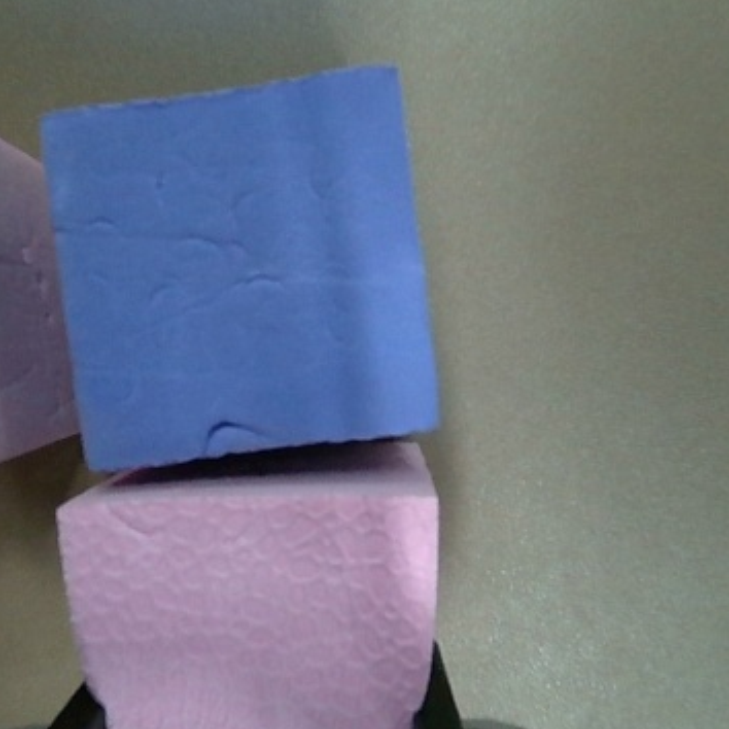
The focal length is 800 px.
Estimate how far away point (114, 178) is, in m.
0.13
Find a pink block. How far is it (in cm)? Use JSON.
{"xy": [252, 592], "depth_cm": 12.5}
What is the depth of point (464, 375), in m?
0.19
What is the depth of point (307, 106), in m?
0.13
